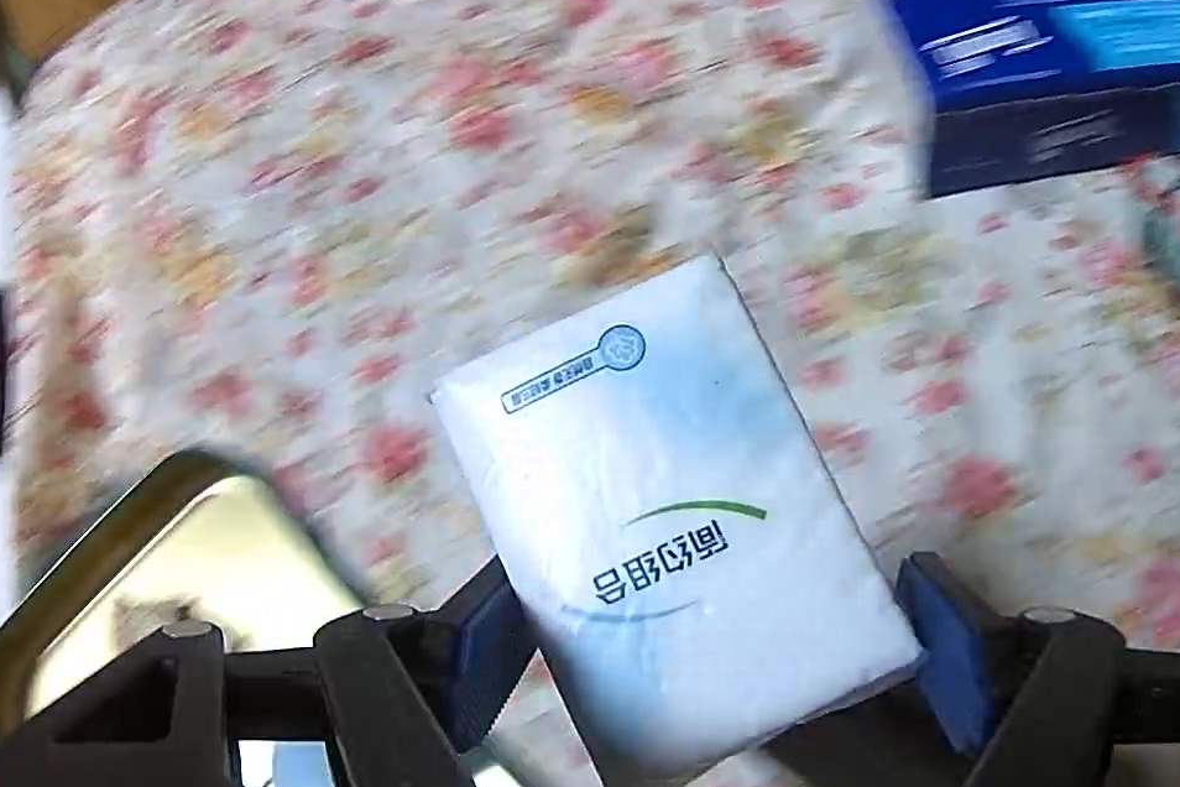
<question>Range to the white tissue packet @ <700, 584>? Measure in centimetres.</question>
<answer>The camera is 12.3 centimetres from the white tissue packet @ <700, 584>.</answer>
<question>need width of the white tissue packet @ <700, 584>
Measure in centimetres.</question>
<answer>Best guess: 4.6 centimetres.</answer>
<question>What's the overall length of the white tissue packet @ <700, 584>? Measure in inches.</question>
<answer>It's about 2.7 inches long.</answer>
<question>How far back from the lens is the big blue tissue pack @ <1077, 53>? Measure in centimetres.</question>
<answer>I'd say 32.0 centimetres.</answer>
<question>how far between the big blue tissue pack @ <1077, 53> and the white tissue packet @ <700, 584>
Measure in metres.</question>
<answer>0.281 metres or so.</answer>
